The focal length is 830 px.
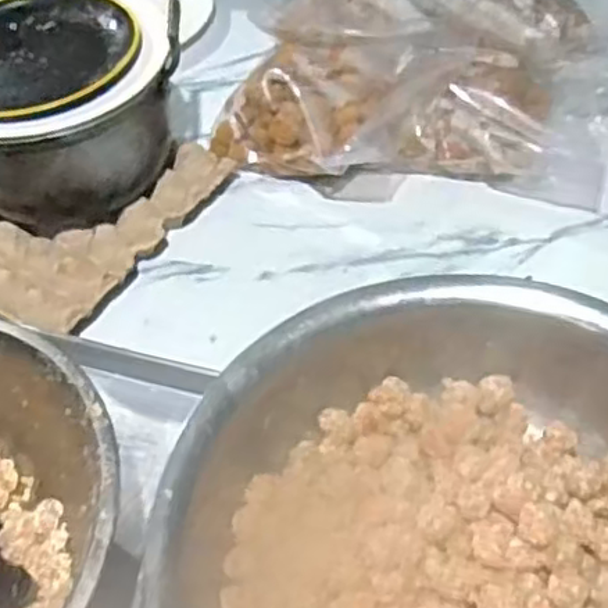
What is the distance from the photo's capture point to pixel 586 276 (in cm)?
79.3

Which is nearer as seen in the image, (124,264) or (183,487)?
(183,487)

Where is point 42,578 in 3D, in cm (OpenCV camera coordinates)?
(-19.0, 19.9, 60.4)

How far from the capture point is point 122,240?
33.01 inches

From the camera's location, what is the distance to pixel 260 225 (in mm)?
876

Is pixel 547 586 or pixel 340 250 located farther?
pixel 340 250

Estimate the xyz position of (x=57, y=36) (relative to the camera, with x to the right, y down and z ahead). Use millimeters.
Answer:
(-250, -271, 824)

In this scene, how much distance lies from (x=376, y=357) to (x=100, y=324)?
28.4 centimetres

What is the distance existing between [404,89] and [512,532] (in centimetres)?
48.1

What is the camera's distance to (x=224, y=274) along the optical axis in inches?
33.29

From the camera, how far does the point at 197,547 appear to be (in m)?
0.57

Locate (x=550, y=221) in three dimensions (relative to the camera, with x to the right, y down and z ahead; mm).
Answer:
(254, -85, 851)

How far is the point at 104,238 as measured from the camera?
832mm

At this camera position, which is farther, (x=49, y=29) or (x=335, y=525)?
(x=49, y=29)

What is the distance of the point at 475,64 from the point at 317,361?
41.4cm

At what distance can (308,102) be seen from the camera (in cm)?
86.0

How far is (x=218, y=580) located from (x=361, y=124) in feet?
1.59

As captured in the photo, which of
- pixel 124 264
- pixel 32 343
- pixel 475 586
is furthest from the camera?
pixel 124 264

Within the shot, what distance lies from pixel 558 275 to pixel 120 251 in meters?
0.43

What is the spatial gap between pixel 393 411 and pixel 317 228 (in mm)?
272

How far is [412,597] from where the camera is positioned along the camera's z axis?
0.55 m

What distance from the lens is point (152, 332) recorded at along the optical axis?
80.3 centimetres

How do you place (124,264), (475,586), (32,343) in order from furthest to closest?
(124,264) > (32,343) > (475,586)
